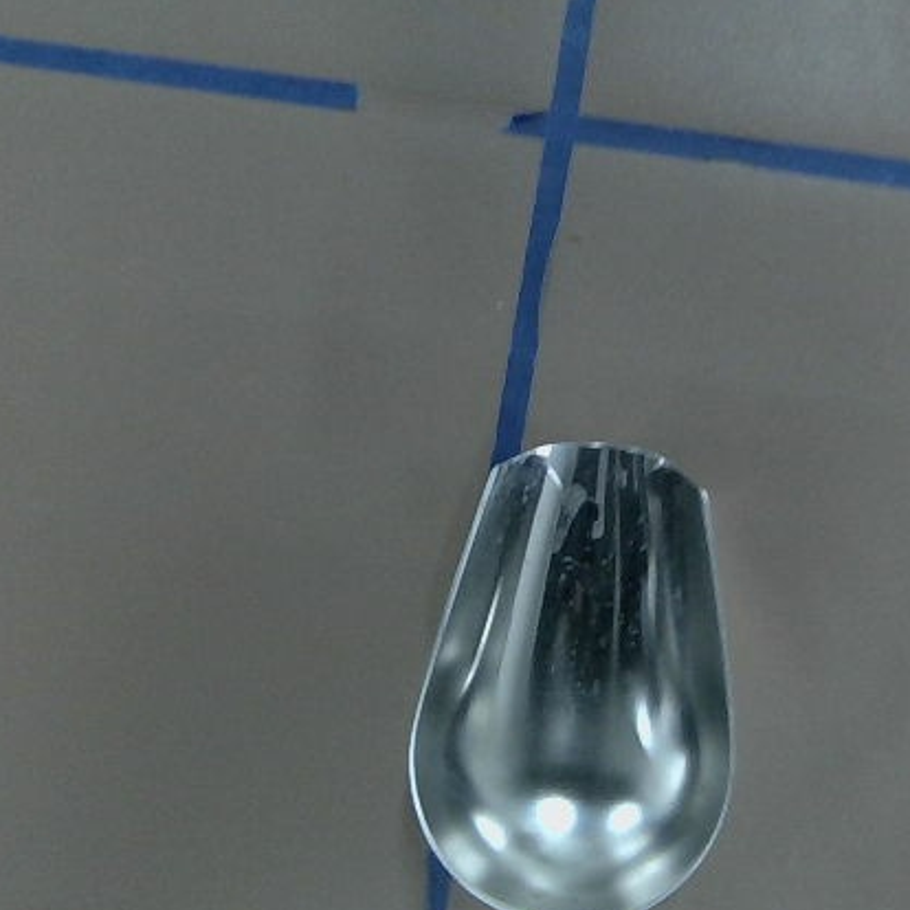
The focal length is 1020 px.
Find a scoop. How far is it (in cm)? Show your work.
Location: (570, 728)
Endpoints: (414, 728), (728, 728)
Apparent size = 728 - 414 = 314 px
Physical size: about 10.2 cm
Distance = focal length * physical size / apparent size = 1020 * 10.2 / 314 = 33.1 cm
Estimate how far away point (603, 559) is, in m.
0.330
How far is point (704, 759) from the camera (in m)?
0.329
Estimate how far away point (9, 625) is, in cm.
35.9
